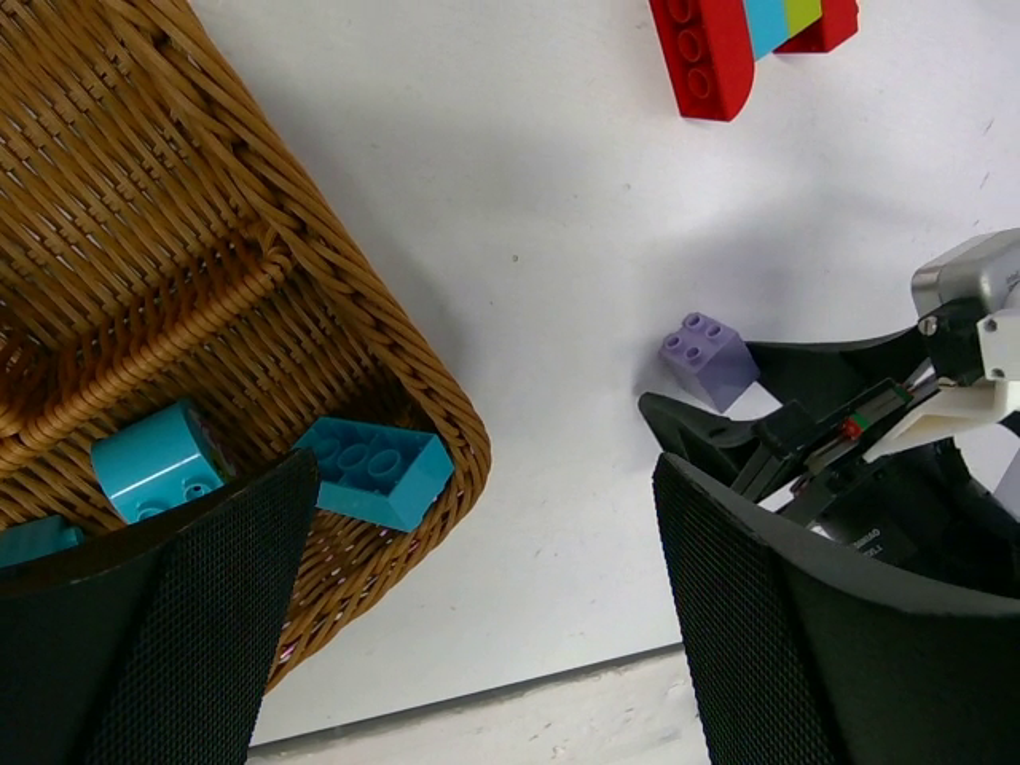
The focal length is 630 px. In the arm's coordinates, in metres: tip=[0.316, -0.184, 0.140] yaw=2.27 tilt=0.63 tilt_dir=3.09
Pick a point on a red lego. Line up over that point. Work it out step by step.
Red lego: at (703, 32)
Where the gripper would land: (394, 356)
Offset right in the image ≈ 0.141 m
Offset up in the image ≈ 0.102 m
Image right, in the arm's axes = (cos(yaw), sin(yaw)) = (cos(2.27), sin(2.27)) = (-0.644, 0.765)
Image up, in the arm's axes = (-sin(yaw), cos(yaw)) = (-0.765, -0.644)
Move = offset right · image right + offset up · image up = 0.141 · (-0.644, 0.765) + 0.102 · (-0.765, -0.644) = (-0.169, 0.042) m
Goal = tip + move = (0.316, -0.184) + (-0.169, 0.042) = (0.147, -0.142) m
Length of the move = √((-0.169)² + 0.042²) = 0.174 m
Lined up before the move (within 0.02 m)? 0.174 ≥ 0.02, so no
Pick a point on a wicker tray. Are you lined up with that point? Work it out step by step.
Wicker tray: at (179, 263)
Where the gripper would land: (394, 356)
Offset right in the image ≈ -0.060 m
Offset up in the image ≈ 0.026 m
Image right, in the arm's axes = (cos(yaw), sin(yaw)) = (cos(2.27), sin(2.27)) = (-0.644, 0.765)
Image up, in the arm's axes = (-sin(yaw), cos(yaw)) = (-0.765, -0.644)
Move = offset right · image right + offset up · image up = -0.060 · (-0.644, 0.765) + 0.026 · (-0.765, -0.644) = (0.019, -0.063) m
Goal = tip + move = (0.316, -0.184) + (0.019, -0.063) = (0.335, -0.247) m
Length of the move = √(0.019² + (-0.063)²) = 0.066 m
Lined up (within 0.02 m)? 0.066 ≥ 0.02, so no
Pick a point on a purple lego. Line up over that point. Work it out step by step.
Purple lego: at (706, 354)
Where the gripper would land: (394, 356)
Offset right in the image ≈ 0.173 m
Offset up in the image ≈ -0.042 m
Image right, in the arm's axes = (cos(yaw), sin(yaw)) = (cos(2.27), sin(2.27)) = (-0.644, 0.765)
Image up, in the arm's axes = (-sin(yaw), cos(yaw)) = (-0.765, -0.644)
Move = offset right · image right + offset up · image up = 0.173 · (-0.644, 0.765) + (-0.042) · (-0.765, -0.644) = (-0.079, 0.159) m
Goal = tip + move = (0.316, -0.184) + (-0.079, 0.159) = (0.237, -0.025) m
Length of the move = √((-0.079)² + 0.159²) = 0.178 m
Lined up before the move (within 0.02 m)? 0.178 ≥ 0.02, so no
